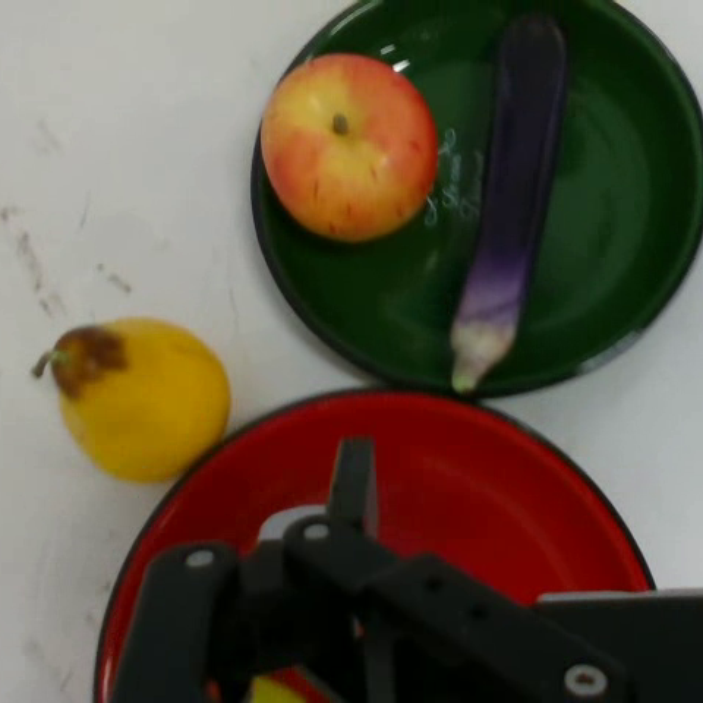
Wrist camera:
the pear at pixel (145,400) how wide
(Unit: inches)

2.7 in

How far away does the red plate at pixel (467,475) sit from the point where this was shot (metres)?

0.411 m

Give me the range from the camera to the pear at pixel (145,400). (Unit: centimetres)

38.0 cm

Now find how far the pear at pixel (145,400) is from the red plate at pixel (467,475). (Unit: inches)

5.8 in

